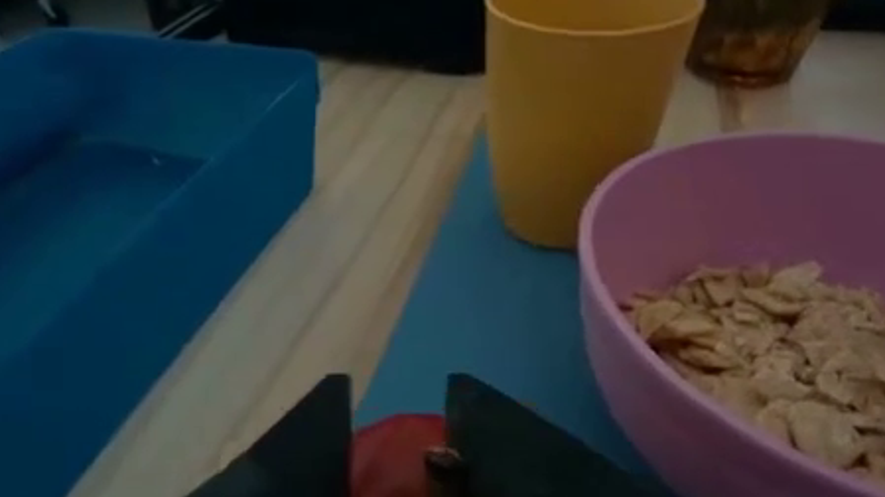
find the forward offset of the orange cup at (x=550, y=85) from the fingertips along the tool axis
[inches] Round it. About 6 in, forward only.
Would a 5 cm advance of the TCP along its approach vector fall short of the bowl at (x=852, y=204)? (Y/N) Y
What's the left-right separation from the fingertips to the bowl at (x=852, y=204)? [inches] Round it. Should be 6 in right.
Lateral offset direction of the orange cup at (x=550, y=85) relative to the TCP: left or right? I'd say right.
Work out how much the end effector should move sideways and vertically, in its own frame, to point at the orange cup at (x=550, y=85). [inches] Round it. It's 3 in right and 2 in up.
